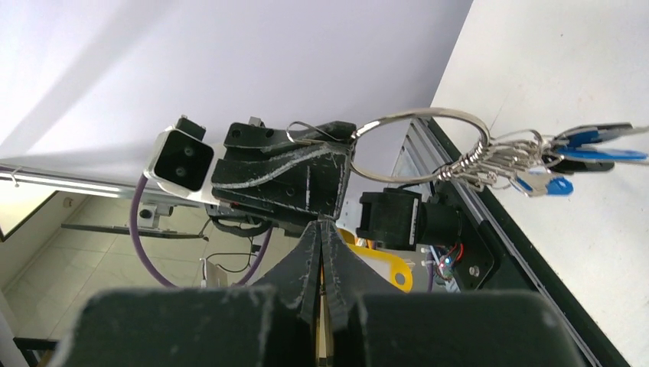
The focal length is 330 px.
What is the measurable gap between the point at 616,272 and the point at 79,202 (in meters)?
3.802

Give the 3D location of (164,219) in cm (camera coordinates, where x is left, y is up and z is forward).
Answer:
(40.6, -8.3, 83.2)

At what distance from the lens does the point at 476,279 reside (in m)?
0.419

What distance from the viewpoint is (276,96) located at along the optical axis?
671 mm

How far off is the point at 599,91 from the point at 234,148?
0.323 m

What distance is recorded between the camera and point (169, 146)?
0.259 m

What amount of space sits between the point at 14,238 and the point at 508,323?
11.050ft

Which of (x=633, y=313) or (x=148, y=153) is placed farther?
(x=148, y=153)

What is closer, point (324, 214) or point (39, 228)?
point (324, 214)

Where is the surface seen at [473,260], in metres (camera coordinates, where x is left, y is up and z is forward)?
(-0.195, -0.097, 0.432)

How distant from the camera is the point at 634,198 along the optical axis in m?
0.253

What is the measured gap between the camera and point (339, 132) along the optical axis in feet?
0.597

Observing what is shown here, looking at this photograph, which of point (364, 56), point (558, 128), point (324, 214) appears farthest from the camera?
point (364, 56)

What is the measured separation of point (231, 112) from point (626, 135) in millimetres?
621

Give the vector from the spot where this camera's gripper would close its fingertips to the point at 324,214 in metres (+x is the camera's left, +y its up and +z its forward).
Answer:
(-0.001, -0.002, 0.087)

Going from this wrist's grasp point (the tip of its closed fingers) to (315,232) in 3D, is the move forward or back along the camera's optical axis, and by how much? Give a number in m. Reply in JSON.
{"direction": "back", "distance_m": 0.024}

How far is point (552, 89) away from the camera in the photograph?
13.66 inches

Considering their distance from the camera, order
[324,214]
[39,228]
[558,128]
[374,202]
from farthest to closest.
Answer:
[39,228] → [374,202] → [558,128] → [324,214]

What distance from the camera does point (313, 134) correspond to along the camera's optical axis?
195 mm

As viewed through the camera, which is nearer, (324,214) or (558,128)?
(324,214)

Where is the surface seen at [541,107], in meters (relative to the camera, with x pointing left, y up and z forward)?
(-0.237, 0.087, 0.359)

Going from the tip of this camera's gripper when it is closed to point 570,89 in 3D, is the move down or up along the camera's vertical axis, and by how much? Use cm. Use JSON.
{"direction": "up", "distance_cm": 11.4}

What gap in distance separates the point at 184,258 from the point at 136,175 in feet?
7.635

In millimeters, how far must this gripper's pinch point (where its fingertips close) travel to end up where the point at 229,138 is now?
139

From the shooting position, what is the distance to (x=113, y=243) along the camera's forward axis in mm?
2849

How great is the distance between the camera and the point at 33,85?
64.4cm

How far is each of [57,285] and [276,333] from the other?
328.8cm
